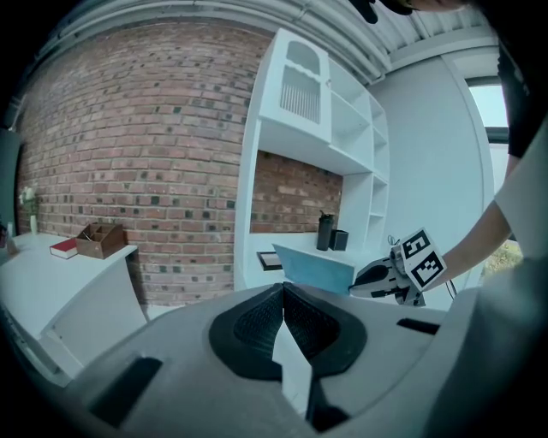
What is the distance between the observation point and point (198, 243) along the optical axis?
58.8 centimetres

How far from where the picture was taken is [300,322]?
0.08 m

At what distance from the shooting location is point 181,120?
45.8 centimetres

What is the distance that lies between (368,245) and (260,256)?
849mm

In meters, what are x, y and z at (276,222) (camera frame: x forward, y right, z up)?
(0.761, -0.005, -0.028)

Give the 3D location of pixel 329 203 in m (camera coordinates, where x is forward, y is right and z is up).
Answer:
(0.920, 0.381, 0.112)

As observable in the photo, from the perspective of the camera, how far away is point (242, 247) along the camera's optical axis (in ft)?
1.32

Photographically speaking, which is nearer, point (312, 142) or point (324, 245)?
point (312, 142)

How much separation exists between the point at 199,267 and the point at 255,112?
74.9 cm

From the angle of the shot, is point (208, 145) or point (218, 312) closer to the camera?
point (218, 312)

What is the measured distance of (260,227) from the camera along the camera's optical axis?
2.367 ft

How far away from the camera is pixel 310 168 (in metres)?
0.81

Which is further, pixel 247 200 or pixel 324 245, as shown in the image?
pixel 324 245

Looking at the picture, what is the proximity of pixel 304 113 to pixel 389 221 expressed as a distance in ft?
3.56

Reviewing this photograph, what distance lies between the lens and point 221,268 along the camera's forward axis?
2.146ft

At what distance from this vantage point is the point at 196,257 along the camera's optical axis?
59.3 cm

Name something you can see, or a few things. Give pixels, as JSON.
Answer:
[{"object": "raised book", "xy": [318, 266]}]

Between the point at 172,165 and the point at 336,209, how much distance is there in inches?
42.37
